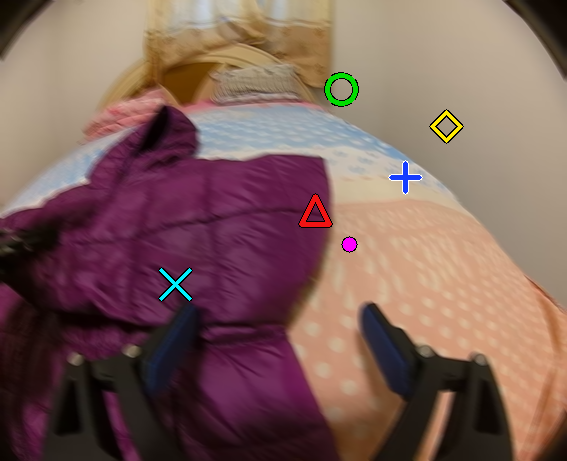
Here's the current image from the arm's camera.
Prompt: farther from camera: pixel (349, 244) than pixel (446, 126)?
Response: nope

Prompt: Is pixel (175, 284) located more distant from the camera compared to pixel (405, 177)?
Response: nope

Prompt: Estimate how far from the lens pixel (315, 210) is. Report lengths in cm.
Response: 17.1

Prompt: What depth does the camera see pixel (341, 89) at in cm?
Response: 152.7

